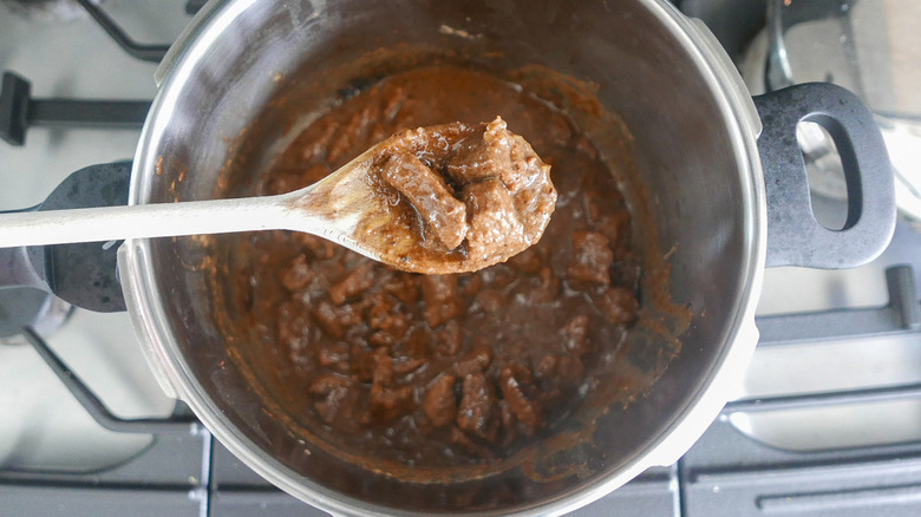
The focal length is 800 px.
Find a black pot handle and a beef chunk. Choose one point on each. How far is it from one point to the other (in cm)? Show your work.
Black pot handle: pixel (795, 187), depth ≈ 29.2 cm
Beef chunk: pixel (428, 197), depth ≈ 28.3 cm
Difference in the image plane ≈ 13.4 cm
Depth difference = 29.2 − 28.3 = 0.9 cm
Distance = √(difference in the image plane² + depth difference²) = √(13.4² + 0.9²) = 13.4 cm
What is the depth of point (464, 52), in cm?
36.9
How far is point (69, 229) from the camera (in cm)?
25.9
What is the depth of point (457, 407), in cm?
34.3
